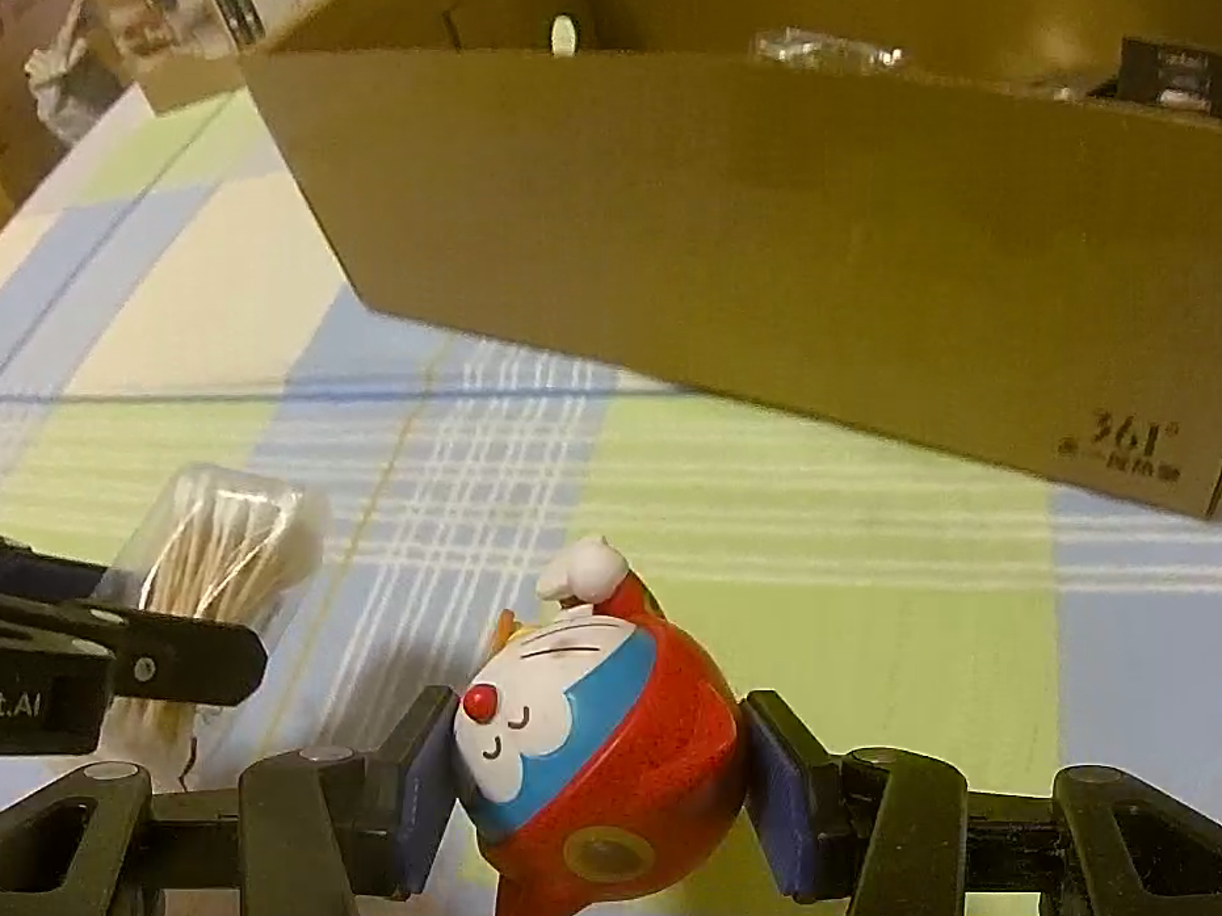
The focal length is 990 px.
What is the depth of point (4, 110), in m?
1.058
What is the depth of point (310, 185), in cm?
35.2
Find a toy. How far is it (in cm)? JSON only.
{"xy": [591, 774], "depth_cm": 11.5}
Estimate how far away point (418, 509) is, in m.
0.330
